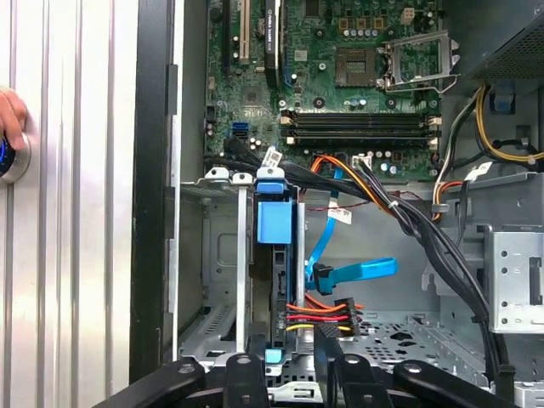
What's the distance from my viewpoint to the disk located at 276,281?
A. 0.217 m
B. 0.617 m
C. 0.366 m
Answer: A
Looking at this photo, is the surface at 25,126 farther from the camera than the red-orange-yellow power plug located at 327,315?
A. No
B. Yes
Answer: B
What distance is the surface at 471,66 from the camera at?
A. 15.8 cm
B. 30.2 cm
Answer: B
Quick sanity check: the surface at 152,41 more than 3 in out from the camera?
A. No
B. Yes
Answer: B
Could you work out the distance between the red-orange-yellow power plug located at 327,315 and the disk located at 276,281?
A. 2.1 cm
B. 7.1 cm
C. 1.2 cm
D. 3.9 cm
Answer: D
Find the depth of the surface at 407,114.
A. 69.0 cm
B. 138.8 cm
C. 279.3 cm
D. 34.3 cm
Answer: D
